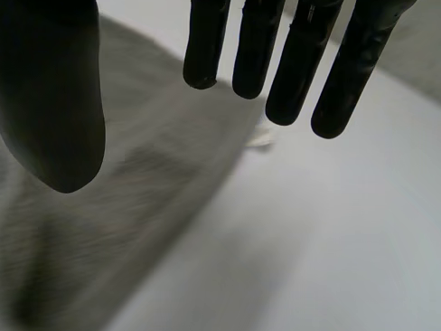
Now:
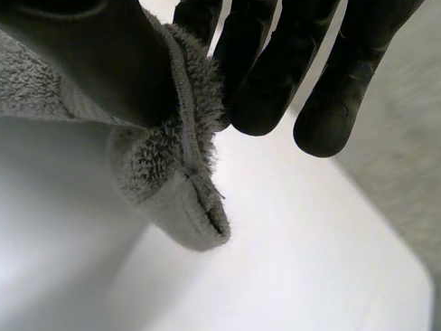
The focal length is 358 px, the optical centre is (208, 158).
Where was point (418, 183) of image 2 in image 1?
out of view
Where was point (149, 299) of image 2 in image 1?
[294, 302]
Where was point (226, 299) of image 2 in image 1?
[391, 286]
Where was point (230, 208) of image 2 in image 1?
[351, 175]
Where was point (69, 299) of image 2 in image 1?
[193, 319]
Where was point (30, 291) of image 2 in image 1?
[142, 316]
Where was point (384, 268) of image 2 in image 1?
out of view
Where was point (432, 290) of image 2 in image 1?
out of view
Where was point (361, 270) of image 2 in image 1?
out of view
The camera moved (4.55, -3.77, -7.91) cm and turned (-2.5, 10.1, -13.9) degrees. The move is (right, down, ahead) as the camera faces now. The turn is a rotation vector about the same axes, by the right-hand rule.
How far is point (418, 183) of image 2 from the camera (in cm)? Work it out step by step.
Match in image 1: out of view, so can't triangulate
Estimated depth ≈ 69.4 cm
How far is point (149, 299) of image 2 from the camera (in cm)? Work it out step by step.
Match in image 1: (294, 302)
Lens distortion: small
Corrected for the turn = (294, 302) rotated by (2.5, -10.1, 13.9) degrees = (195, 290)
Shift in x = 195 − 149 = 46 px
Pixels from centre = 195 − 208 = -13 px
Depth = (focal length × move right − pixels from centre × move ahead) ÷ shift = (358 × 4.55 − (-13) × (-7.91)) ÷ 46 = (1628.9 − 102.83) ÷ 46 = 1526.07 ÷ 46 = 33.2 cm
